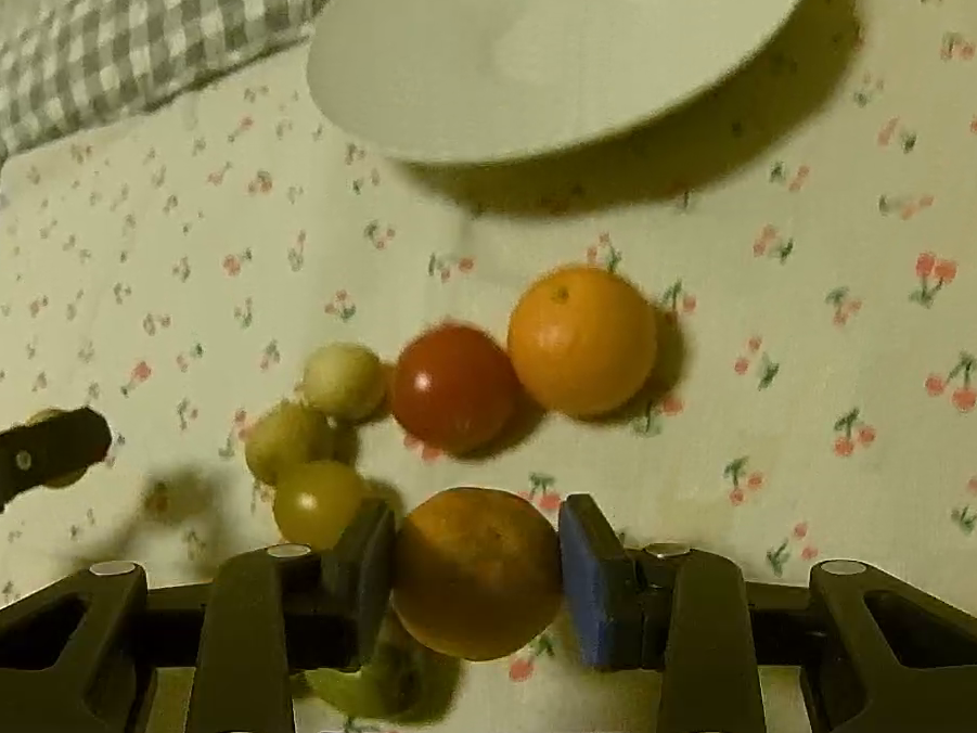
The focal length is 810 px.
<question>The red tomato or the white plate: which one is nearer the camera?</question>
<answer>Closer: the red tomato</answer>
<question>need width of the red tomato
In cm, please.</question>
<answer>About 3.5 cm, judging by the image.</answer>
